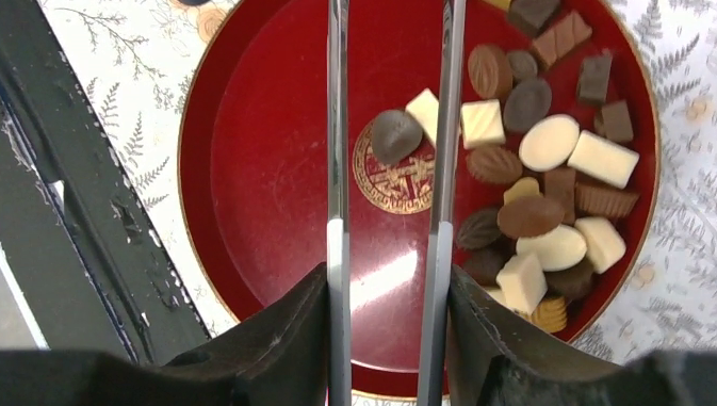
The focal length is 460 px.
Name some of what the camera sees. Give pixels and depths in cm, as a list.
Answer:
- red plate (265, 171): 33.1 cm

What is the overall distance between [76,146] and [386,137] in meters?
0.247

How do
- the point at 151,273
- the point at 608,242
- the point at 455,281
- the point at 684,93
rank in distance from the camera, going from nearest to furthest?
the point at 455,281 → the point at 608,242 → the point at 684,93 → the point at 151,273

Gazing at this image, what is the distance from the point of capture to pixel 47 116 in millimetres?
376

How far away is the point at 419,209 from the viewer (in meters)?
0.303

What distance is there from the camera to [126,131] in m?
0.361

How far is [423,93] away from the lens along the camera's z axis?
11.55 inches

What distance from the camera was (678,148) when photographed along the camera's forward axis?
0.273 metres

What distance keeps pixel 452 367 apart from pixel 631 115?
0.226 meters

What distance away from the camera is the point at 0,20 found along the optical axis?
1.280ft

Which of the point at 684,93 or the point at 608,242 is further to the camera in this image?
the point at 684,93

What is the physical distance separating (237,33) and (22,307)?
26.8 cm

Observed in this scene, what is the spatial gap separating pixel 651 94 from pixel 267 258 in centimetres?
26.3

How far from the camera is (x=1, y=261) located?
0.376 m

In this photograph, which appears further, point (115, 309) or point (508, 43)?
point (115, 309)

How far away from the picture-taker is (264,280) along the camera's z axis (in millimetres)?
326

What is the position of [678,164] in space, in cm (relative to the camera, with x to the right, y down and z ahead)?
(19.9, -2.4, 27.3)

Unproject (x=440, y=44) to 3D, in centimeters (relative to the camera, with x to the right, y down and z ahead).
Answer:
(5.5, -10.5, 30.7)
